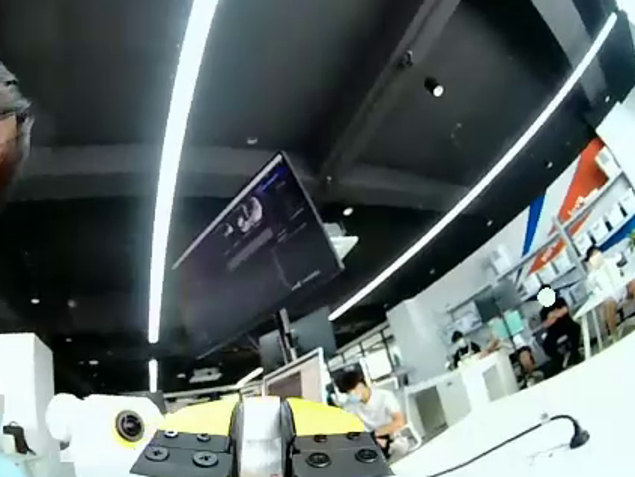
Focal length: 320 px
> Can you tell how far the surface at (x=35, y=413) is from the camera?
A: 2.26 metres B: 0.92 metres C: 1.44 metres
A
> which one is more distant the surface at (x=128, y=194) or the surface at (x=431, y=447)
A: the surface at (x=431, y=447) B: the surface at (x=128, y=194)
B
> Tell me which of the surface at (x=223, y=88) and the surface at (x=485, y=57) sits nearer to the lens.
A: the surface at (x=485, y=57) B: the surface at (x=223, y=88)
B
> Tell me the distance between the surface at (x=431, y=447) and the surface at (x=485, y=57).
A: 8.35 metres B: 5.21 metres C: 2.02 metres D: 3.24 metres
D
